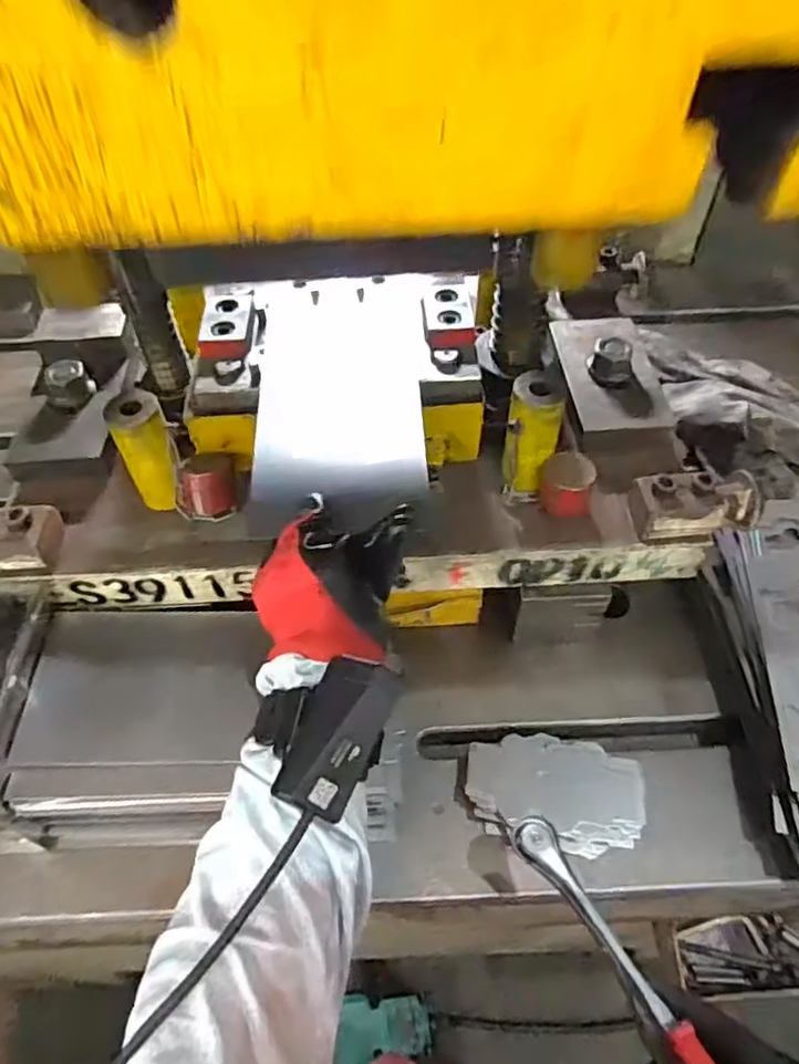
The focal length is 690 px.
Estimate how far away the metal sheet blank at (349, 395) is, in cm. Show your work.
Opposite edges: (347, 285), (347, 528)
Physical span ≈ 18.4 cm
Apparent span = 528 - 285 = 243 px
Distance = focal length · physical span / apparent span = 690 · 18.4 / 243 = 52.2 cm
